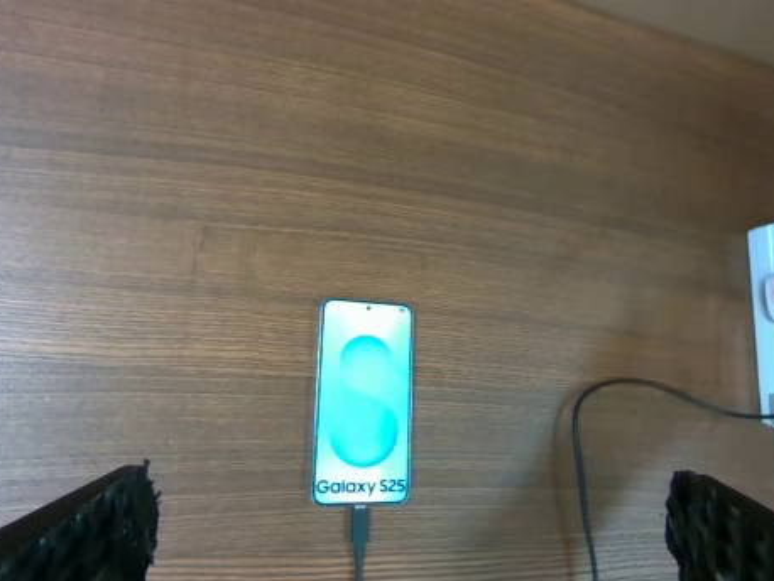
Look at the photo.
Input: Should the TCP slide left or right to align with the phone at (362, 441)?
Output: left
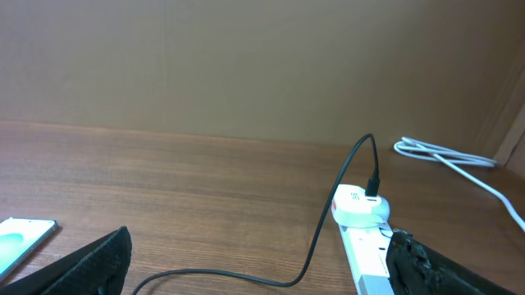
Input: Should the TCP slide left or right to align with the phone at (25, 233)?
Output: left
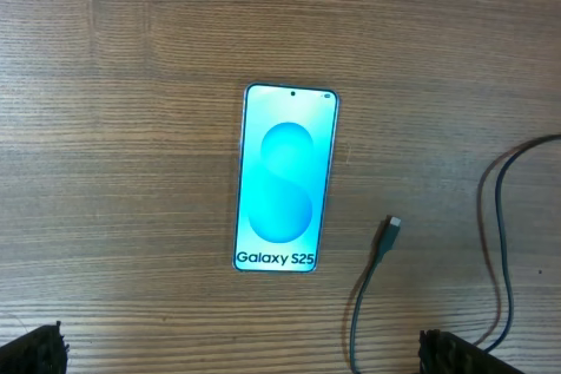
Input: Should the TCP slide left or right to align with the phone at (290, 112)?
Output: right
